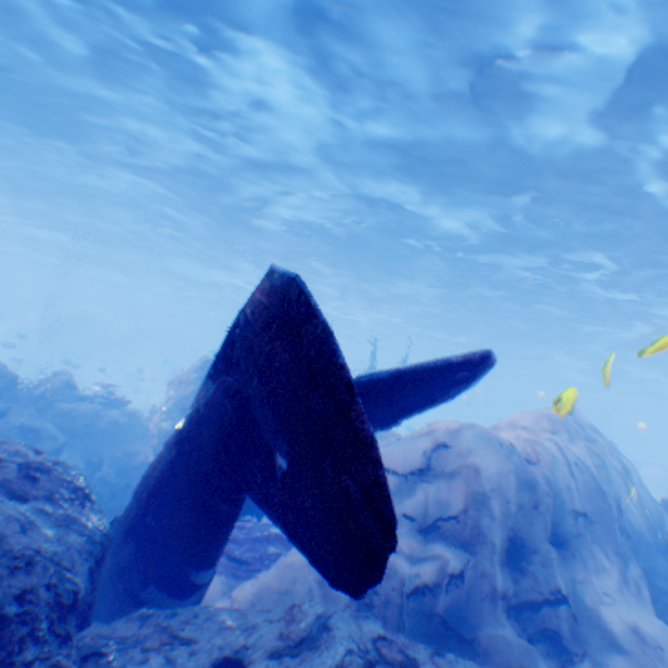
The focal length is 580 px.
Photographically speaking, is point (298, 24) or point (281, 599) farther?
point (298, 24)

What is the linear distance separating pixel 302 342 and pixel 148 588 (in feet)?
14.9

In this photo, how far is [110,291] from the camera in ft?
212

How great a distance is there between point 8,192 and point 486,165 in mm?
29430

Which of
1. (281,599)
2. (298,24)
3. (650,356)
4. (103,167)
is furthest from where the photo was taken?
(650,356)

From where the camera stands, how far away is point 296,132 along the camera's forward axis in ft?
63.3

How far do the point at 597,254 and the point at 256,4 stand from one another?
658 inches

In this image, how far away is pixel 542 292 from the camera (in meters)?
30.0

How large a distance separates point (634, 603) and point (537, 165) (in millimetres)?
12951

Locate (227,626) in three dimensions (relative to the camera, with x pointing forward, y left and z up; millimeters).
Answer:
(5941, 1001, -2799)

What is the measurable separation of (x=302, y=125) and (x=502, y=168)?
669cm

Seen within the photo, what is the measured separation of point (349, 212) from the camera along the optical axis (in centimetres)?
2534

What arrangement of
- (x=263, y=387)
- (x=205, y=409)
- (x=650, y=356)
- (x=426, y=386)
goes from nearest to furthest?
(x=263, y=387) → (x=205, y=409) → (x=426, y=386) → (x=650, y=356)

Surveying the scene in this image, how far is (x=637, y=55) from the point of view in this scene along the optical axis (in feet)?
39.4

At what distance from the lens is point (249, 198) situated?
26.5 meters

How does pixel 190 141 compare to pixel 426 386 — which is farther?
pixel 190 141

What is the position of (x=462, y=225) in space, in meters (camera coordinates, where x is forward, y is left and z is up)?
(23.70, -5.42, 4.58)

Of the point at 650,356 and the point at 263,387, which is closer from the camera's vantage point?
the point at 263,387

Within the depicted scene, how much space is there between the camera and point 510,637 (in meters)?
7.32

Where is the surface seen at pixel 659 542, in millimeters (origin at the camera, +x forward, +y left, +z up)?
(14024, -7934, -5016)

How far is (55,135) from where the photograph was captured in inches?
975

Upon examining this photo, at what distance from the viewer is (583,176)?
1753 centimetres

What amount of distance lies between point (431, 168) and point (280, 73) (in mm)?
6148
